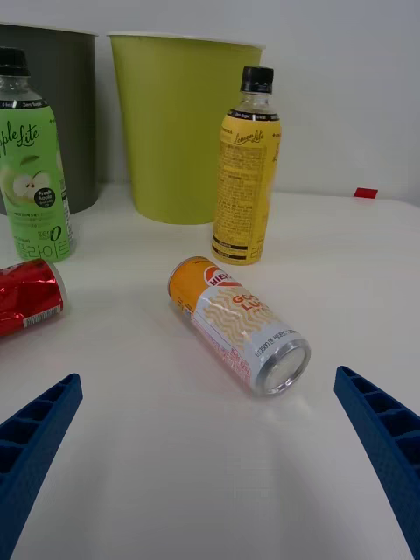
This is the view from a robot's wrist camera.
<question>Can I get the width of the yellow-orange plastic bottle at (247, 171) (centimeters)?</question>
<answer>6.1 centimeters</answer>
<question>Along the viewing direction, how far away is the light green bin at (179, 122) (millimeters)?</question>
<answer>428 millimeters</answer>
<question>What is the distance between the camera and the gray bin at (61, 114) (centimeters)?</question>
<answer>43.6 centimeters</answer>
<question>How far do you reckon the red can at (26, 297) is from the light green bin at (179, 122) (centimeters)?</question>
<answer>28.2 centimeters</answer>
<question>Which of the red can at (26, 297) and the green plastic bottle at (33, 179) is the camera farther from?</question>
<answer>the green plastic bottle</answer>
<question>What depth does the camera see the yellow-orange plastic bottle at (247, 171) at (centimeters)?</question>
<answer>35.3 centimeters</answer>
